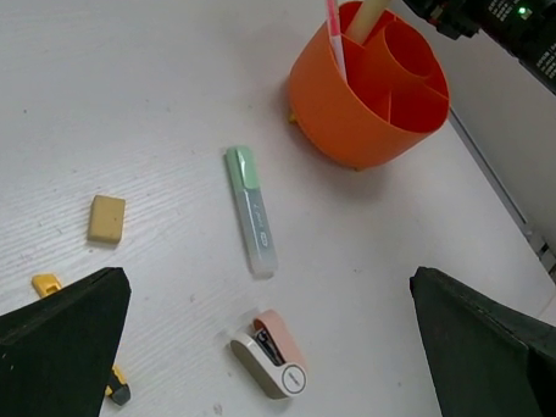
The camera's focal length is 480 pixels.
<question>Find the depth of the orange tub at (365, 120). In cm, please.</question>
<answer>Approximately 42.0 cm.</answer>
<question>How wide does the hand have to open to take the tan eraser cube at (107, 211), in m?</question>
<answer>Approximately 0.022 m.</answer>
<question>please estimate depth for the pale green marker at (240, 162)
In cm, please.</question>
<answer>Approximately 42.0 cm.</answer>
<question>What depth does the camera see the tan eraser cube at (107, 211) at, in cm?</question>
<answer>Approximately 34.8 cm.</answer>
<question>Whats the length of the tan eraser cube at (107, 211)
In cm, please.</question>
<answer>Approximately 3.3 cm.</answer>
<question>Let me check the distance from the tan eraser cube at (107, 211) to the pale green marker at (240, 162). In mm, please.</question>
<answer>Approximately 124 mm.</answer>
